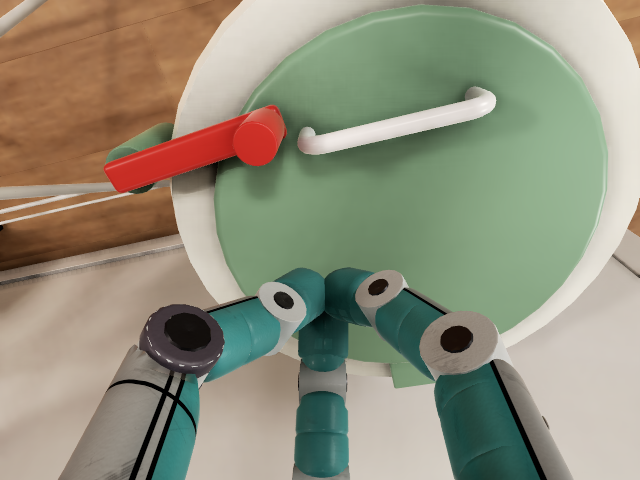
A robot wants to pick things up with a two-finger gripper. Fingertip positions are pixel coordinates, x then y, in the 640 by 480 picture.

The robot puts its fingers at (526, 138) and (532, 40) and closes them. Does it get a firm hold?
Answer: No

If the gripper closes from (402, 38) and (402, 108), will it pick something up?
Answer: No

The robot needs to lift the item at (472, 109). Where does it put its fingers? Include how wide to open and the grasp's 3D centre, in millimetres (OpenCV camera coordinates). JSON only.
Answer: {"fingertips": [[385, 89], [394, 146]], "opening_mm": 33, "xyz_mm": [41, -70, 219]}

